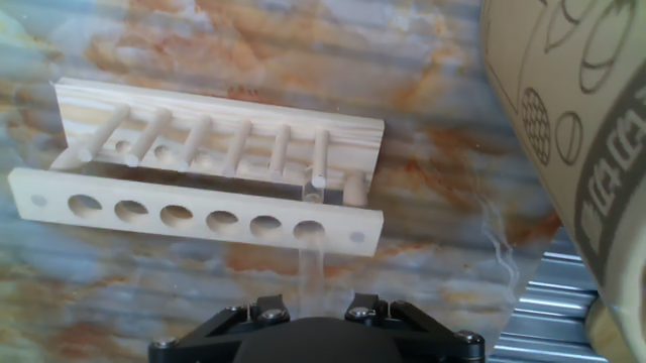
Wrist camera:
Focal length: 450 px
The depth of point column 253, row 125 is 34 centimetres.
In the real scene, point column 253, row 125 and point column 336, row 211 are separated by 10 centimetres, point to point.
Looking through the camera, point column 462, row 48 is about 32 centimetres away.
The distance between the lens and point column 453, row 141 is 36 centimetres.
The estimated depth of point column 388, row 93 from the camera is 34 centimetres.
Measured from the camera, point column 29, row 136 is 36 centimetres away.
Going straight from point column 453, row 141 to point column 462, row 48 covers 7 centimetres.
